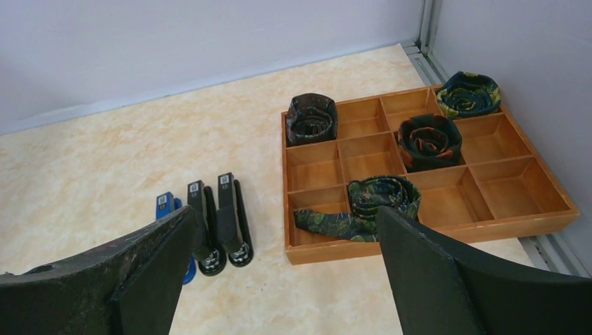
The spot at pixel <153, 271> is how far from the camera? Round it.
10 cm.
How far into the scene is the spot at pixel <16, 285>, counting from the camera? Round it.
5 cm.
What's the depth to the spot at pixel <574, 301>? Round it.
5 cm.
